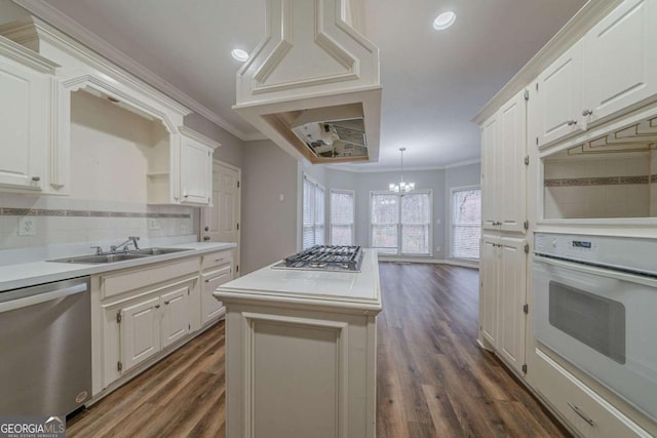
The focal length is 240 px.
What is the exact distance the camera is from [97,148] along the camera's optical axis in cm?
211

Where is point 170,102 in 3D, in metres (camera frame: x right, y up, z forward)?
(-1.56, 1.16, 2.40)

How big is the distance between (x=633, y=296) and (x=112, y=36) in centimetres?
375

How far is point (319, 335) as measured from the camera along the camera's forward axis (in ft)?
3.26

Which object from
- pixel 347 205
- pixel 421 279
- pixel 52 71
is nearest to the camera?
pixel 52 71

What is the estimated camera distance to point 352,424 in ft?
3.11

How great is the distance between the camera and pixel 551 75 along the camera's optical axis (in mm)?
1536

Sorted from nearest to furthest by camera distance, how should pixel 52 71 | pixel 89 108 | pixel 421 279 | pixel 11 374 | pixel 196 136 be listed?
pixel 11 374
pixel 52 71
pixel 89 108
pixel 196 136
pixel 421 279

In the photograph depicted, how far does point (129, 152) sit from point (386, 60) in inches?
105

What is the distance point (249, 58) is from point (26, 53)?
4.74ft

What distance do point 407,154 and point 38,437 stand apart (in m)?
6.14

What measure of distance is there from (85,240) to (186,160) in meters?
1.13

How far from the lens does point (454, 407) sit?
1.61m

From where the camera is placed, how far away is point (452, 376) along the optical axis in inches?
75.9

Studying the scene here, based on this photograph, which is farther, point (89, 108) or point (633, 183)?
point (89, 108)

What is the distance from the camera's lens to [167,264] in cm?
208

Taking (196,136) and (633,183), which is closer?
(633,183)

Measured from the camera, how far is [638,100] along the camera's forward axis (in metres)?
1.04

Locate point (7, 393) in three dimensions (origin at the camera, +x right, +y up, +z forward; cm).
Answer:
(-155, -84, 117)

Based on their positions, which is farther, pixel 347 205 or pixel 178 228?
pixel 347 205

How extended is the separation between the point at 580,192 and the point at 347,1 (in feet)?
6.34

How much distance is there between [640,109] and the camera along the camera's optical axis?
1.05m

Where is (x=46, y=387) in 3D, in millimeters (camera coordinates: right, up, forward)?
(-1532, -915, 1318)
